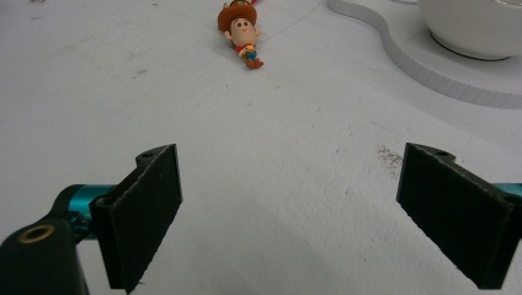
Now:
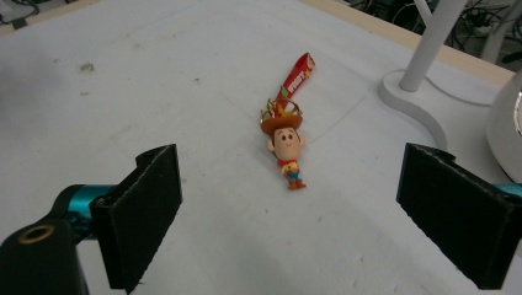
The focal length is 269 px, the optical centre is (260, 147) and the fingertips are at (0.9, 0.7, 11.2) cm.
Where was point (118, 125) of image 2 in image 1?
[75, 38]
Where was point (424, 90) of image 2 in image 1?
out of view
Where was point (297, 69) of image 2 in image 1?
out of view
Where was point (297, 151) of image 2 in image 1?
[253, 38]
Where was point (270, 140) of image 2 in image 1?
[227, 33]
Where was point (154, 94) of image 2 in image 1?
[111, 15]
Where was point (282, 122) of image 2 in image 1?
[238, 11]
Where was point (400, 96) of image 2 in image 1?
[346, 1]
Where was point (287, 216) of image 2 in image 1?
[247, 87]
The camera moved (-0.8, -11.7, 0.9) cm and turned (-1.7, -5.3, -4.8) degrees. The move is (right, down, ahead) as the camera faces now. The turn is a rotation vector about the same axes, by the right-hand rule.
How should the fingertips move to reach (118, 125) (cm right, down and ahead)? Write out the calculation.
Same point in image 1: (75, 38)
Lens distortion: small
With the camera's turn undone = (75, 38) rotated by (1.7, 5.3, 4.8) degrees = (117, 21)
Disparity in y = 21 − 125 = -104 px
Pixels from centre = 21 − 147 = -126 px
Depth = (focal length × move down − pixels from centre × move ahead) / disparity = (269 × (-11.7) − (-126) × 0.9) / (-104) = (-3147.3 − (-113.4)) / (-104) = -3033.9 / (-104) = 29.2 cm
Right of the camera = (x − centre x) × depth / focal length = (118 − 260) × 29.2 / 269 = -15.4 cm
Down from the camera = (y − centre y) × depth / focal length = (125 − 147) × 29.2 / 269 = -2.4 cm
Offset = (right, down, depth) − fingertips = (-15.4, -2.4, 29.2) − (0.9, 0.7, 11.2) = (-16.3, -3.1, 18.0) cm
Between the fingers? no
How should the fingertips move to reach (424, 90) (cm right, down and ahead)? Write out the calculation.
Same point in image 1: out of view, so can't triangulate
Depth by eye ≈ 29.7 cm
Right of the camera = (x − centre x) × depth / focal length = (424 − 260) × 29.7 / 269 = 18.1 cm
Down from the camera = (y − centre y) × depth / focal length = (90 − 147) × 29.7 / 269 = -6.3 cm
Offset = (right, down, depth) − fingertips = (18.1, -6.3, 29.7) − (0.9, 0.7, 11.2) = (17.2, -7.0, 18.5) cm
Between the fingers? no
